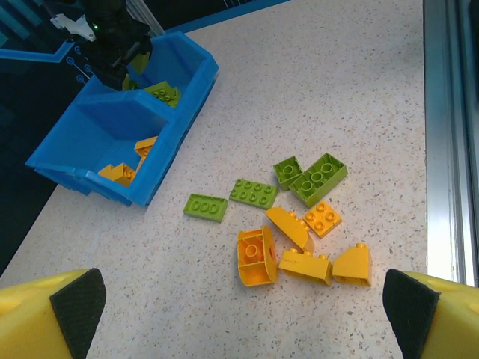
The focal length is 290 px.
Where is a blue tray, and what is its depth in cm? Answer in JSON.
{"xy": [183, 112], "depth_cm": 49.8}
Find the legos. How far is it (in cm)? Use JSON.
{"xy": [254, 258], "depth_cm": 30.7}
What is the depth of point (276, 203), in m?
0.38
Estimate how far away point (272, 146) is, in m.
0.43
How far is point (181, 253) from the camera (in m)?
0.40
